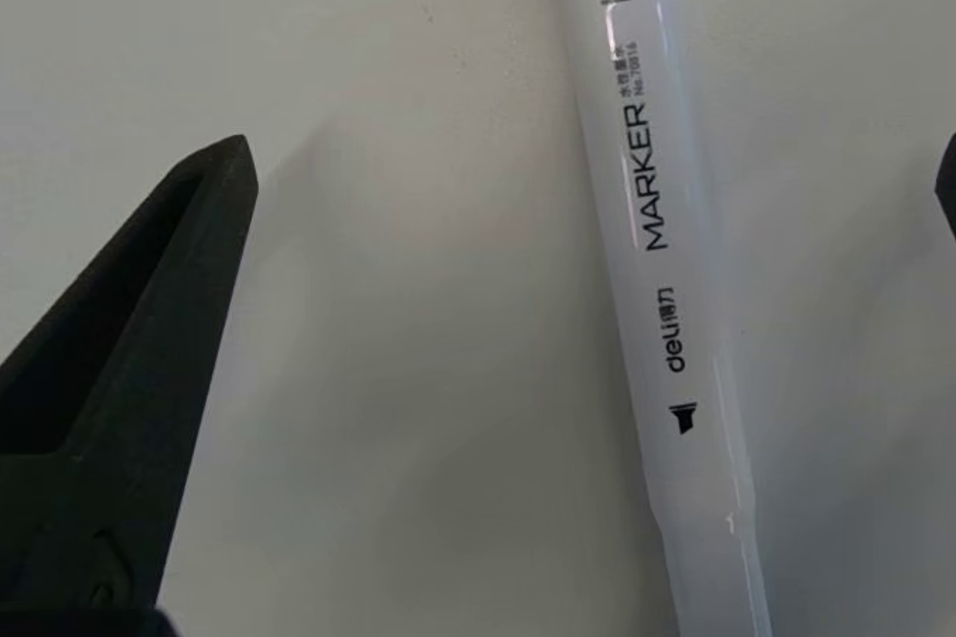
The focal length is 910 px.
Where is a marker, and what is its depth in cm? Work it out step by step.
Position in the image: (623, 49)
Edges: (593, 191), (700, 171)
Size in pixels = √((700 - 593)² + (191 - 171)²) = 109 px
Physical size ≈ 1.5 cm
Depth = focal length · physical size / size in pixels = 910 · 1.5 / 109 = 12.5 cm
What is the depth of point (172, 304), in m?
0.090
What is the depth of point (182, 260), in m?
0.093
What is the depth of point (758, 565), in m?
0.133
